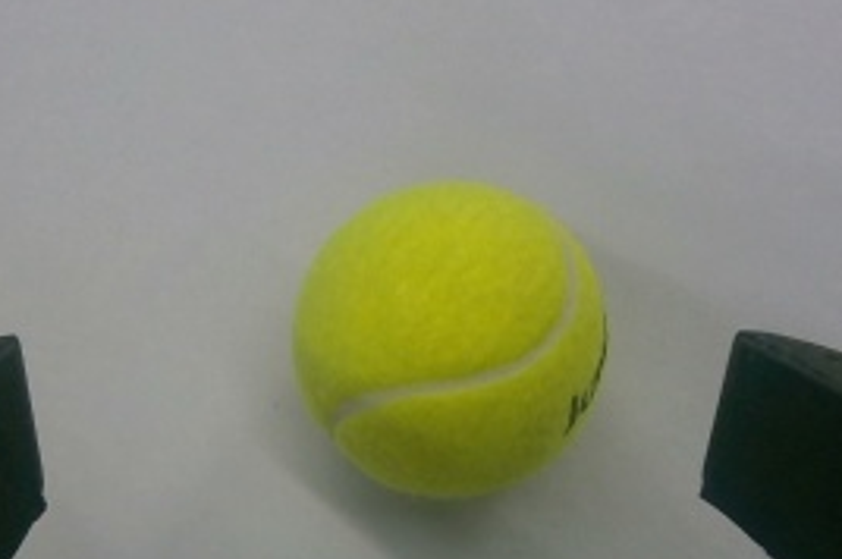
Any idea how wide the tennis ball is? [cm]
5.8cm
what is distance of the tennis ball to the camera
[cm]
11.7cm
